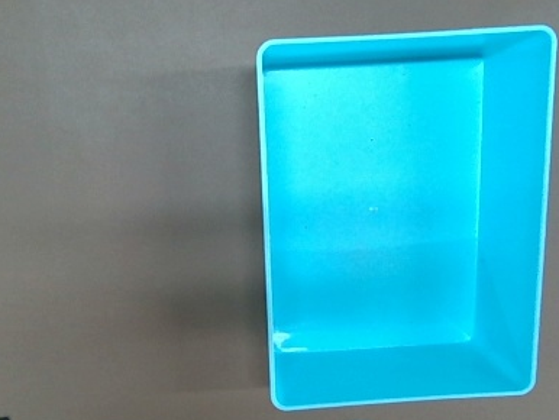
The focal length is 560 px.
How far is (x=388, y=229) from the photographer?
587mm

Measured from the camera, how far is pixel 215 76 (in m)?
0.544

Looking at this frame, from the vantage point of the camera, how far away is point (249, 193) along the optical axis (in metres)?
0.565

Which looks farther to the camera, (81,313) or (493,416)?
(493,416)

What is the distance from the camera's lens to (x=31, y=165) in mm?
534

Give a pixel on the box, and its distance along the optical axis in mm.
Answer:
[513,203], 538 mm

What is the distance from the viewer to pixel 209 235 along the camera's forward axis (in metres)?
0.567

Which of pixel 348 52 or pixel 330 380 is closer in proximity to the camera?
pixel 348 52

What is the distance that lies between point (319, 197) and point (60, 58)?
28.7cm

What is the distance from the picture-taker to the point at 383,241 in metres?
0.588

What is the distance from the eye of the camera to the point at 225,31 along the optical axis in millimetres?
539

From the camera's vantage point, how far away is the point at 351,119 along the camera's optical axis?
565mm

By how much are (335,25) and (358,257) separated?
23.0cm

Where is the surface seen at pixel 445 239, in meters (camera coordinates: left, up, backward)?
(-0.168, -0.031, -0.595)

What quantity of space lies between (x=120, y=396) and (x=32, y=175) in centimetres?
25.0

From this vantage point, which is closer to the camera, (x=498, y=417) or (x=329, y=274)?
(x=329, y=274)

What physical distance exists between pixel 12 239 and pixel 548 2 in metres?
0.575

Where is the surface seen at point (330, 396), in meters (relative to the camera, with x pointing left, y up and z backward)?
(-0.046, -0.169, -0.509)
